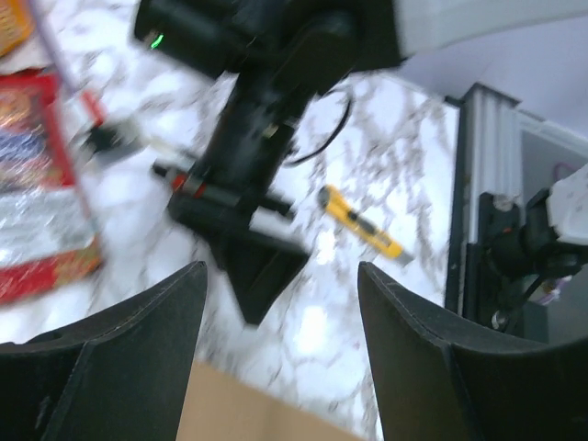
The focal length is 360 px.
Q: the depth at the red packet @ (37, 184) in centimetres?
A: 33.6
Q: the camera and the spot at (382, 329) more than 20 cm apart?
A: no
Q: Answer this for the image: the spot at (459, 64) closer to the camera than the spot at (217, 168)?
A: no
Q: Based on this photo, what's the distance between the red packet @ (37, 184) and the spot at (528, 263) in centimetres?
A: 54.6
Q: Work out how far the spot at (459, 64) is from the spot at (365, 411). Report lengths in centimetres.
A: 54.5
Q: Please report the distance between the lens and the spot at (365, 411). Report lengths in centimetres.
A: 38.6
